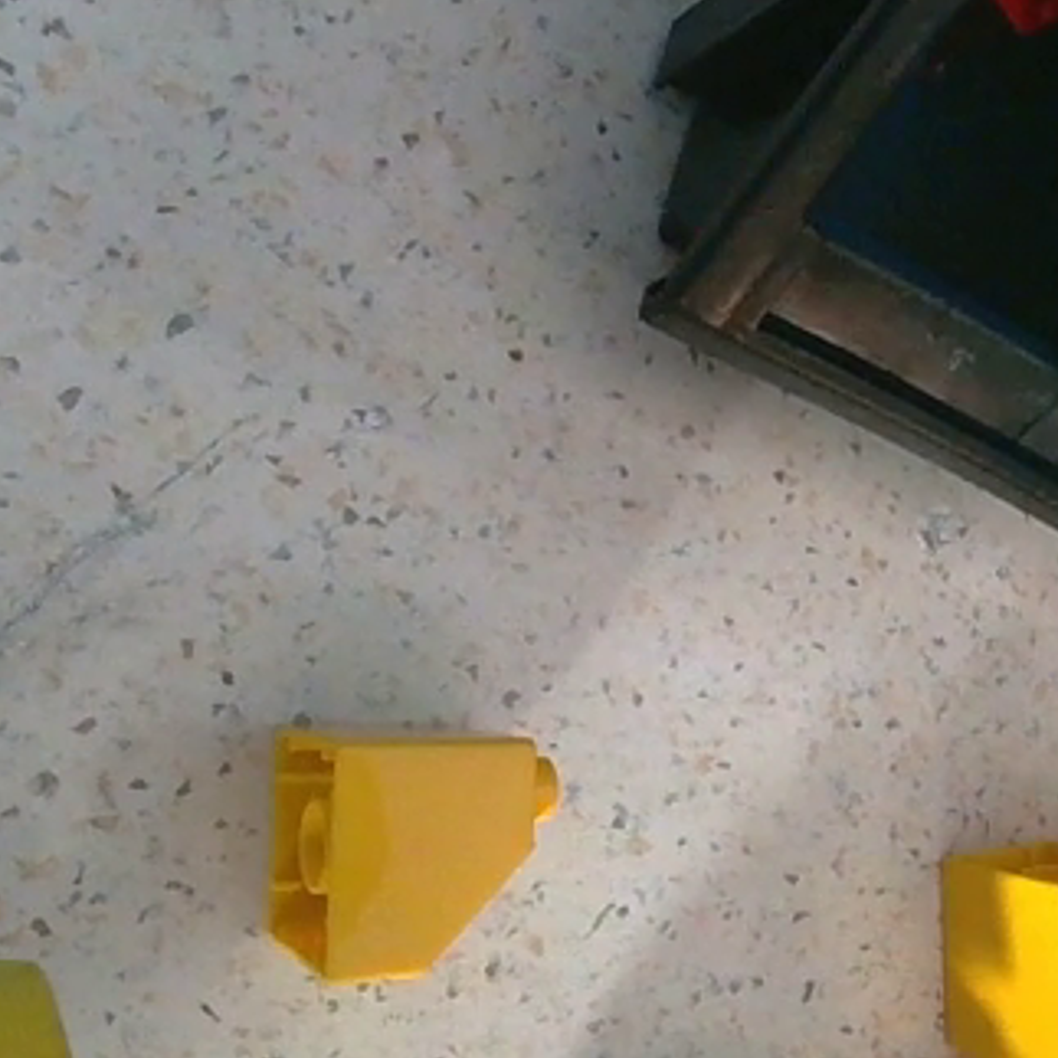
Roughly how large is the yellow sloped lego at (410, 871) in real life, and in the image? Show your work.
Physical size ≈ 3.2 cm
Edge pixels: (406, 977), (416, 738)
Apparent size = √((416 - 406)² + (977 - 738)²) = 239 px
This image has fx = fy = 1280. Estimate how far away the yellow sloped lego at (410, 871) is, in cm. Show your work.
Distance from the camera = focal length × physical size / apparent size = 1280 × 3.2 / 239 = 17.1 cm
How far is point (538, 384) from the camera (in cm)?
21.7
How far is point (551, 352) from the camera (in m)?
0.218
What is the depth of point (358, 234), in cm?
20.2
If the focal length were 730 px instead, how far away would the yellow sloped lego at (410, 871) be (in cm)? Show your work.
Distance from the camera = focal length × physical size / apparent size = 730 × 3.2 / 239 = 9.8 cm
